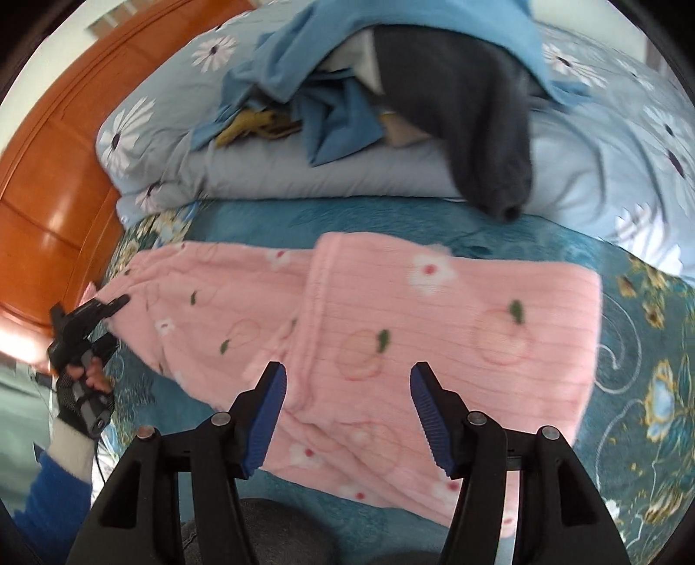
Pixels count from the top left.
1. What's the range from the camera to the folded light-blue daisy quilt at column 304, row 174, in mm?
About 318 mm.
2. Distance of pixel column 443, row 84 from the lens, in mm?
About 160 mm.
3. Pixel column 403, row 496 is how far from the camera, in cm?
About 16.2 cm.
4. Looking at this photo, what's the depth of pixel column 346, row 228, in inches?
About 12.4 in.
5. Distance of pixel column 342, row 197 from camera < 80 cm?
Yes.
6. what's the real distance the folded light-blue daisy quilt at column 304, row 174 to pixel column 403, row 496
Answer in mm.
About 365 mm.
